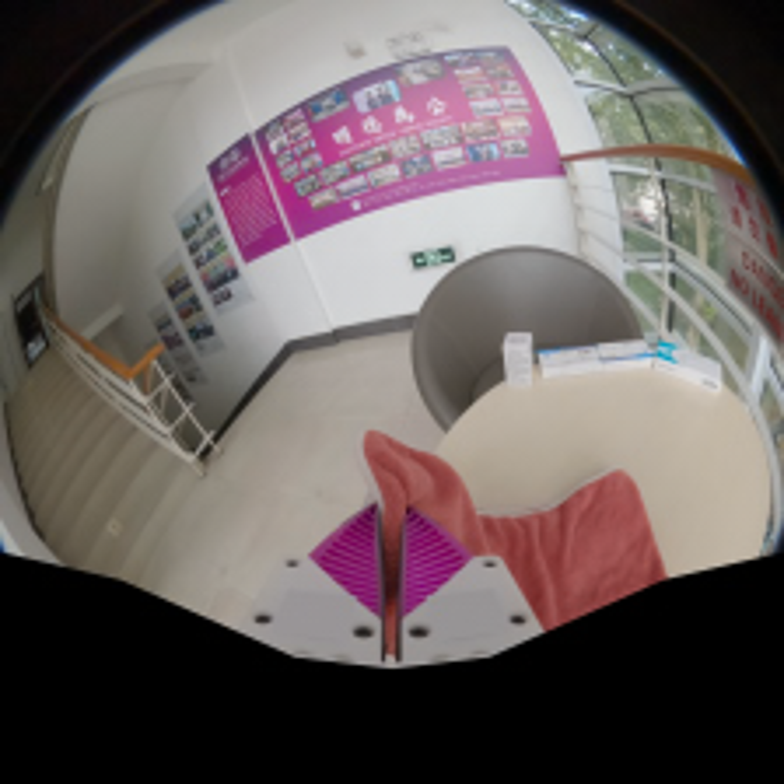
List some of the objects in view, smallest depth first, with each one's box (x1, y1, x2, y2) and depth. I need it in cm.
- white toothpaste box: [598, 340, 654, 371]; 40.9 cm
- white small box: [500, 332, 532, 388]; 44.3 cm
- white toothpaste box: [539, 346, 602, 378]; 44.6 cm
- gray round chair: [413, 245, 644, 430]; 94.6 cm
- purple wall poster: [206, 136, 290, 262]; 200.2 cm
- green exit sign: [410, 248, 455, 270]; 215.3 cm
- purple wall poster: [175, 186, 252, 315]; 266.7 cm
- purple wall poster: [158, 252, 224, 354]; 286.2 cm
- purple wall poster: [147, 304, 206, 385]; 391.2 cm

